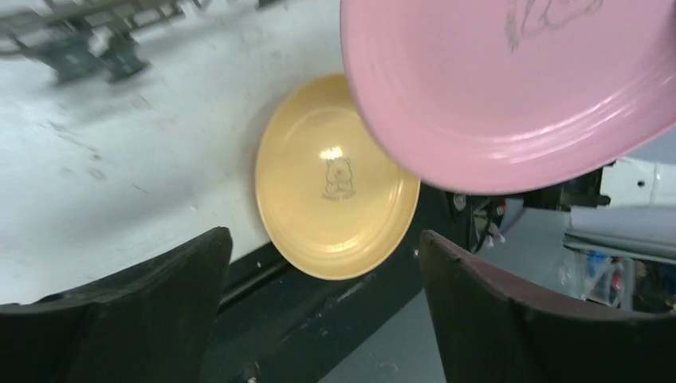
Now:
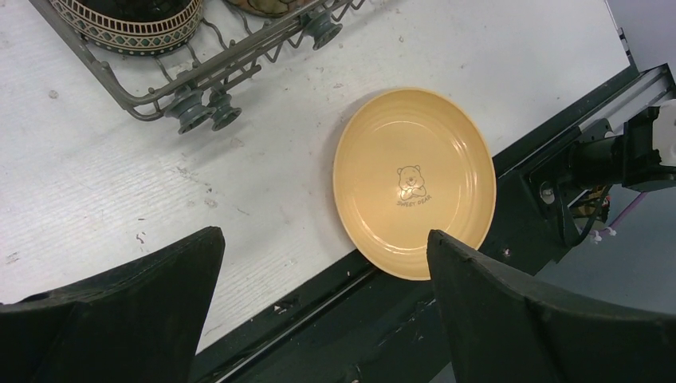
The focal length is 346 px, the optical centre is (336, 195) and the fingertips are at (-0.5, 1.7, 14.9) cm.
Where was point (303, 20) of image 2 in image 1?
out of view
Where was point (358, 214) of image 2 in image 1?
[279, 204]
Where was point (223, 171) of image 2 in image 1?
[118, 135]
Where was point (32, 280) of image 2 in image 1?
out of view
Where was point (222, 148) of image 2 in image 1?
[119, 107]
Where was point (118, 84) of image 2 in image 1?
out of view
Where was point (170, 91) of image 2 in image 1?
[43, 27]
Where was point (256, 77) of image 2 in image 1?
[176, 25]
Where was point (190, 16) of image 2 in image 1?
out of view
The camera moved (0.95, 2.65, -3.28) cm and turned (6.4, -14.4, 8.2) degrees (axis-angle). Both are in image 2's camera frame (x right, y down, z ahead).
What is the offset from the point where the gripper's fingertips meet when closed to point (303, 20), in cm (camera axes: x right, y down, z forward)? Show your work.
Same point in image 1: out of view, so can't triangulate
Depth ≈ 25.6 cm
Right of the camera ≈ -2.4 cm
Down from the camera ≈ -13.1 cm
Offset = (right, down, depth) − fingertips = (-2.4, -13.1, 25.6) − (-0.5, 1.7, 14.9) = (-1.9, -14.8, 10.7) cm
Would the fingertips close on that exact spot? no
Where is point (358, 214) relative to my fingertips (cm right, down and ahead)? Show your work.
Same point in image 1: (279, 204)
Lens distortion: small
Corrected for the turn = (279, 204) rotated by (-6.4, 14.4, -8.2) degrees = (371, 245)
Disparity in y = 245 − 214 = 31 px
Pixels from centre = 245 − 195 = 50 px
Depth = (focal length × move down − pixels from centre × move ahead) / disparity = (346 × 2.65 − 50 × (-3.28)) / 31 = (916.9 − (-164)) / 31 = 1080.9 / 31 = 34.9 cm
Right of the camera = (x − centre x) × depth / focal length = (358 − 336) × 34.9 / 346 = 2.2 cm
Down from the camera = (y − centre y) × depth / focal length = (214 − 195) × 34.9 / 346 = 1.9 cm
Offset = (right, down, depth) − fingertips = (2.2, 1.9, 34.9) − (-0.5, 1.7, 14.9) = (2.7, 0.2, 20.0) cm
Would the fingertips close on that exact spot? no
